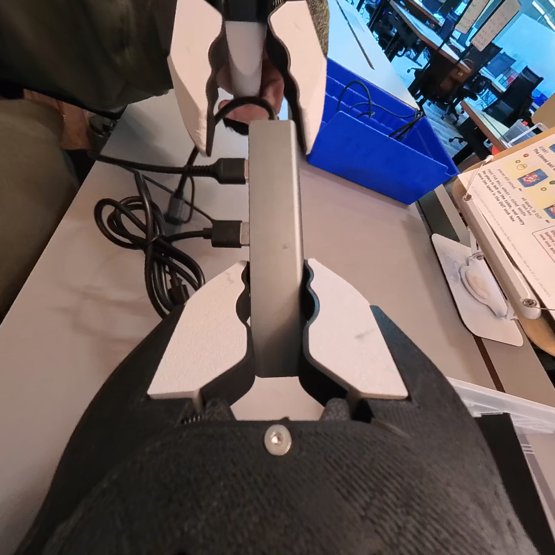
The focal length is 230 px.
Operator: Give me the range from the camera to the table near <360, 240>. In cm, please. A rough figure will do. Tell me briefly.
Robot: Maybe 39cm.
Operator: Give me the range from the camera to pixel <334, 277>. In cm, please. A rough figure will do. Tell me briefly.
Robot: Maybe 11cm.
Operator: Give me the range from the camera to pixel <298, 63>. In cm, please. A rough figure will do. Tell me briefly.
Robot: Maybe 14cm.
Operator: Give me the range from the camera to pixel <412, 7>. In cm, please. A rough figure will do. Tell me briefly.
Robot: Maybe 300cm.
